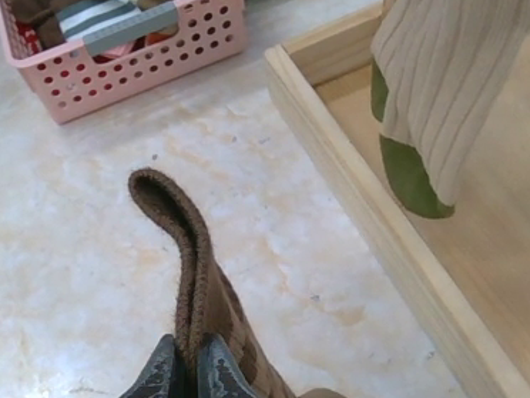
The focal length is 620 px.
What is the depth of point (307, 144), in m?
0.49
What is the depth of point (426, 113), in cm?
33.3
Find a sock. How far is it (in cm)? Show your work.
Location: (430, 83)
Opposite edges: (381, 24), (507, 72)
Span in the image = sqrt((507 - 381)^2 + (72 - 24)^2) = 135 px
Real span: about 7.0 cm
Depth = focal length * real span / span in the image = 620 * 7.0 / 135 = 32.1 cm
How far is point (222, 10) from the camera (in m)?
0.53
